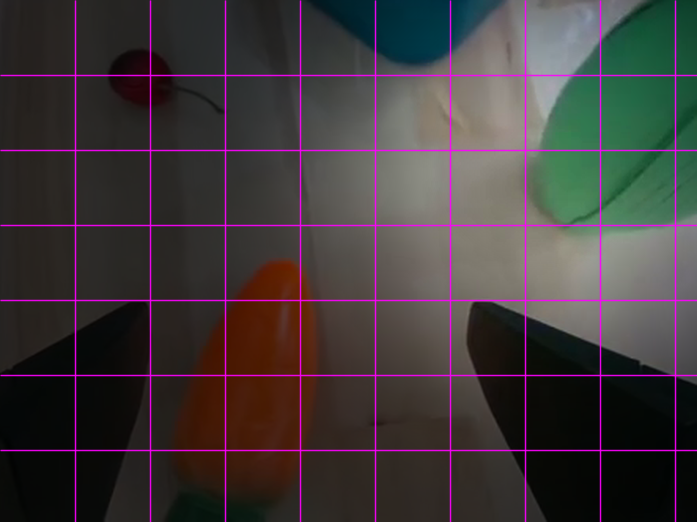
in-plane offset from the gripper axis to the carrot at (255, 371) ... left by 0.02 meters / down by 0.03 meters
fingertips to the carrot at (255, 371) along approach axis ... 0.02 meters
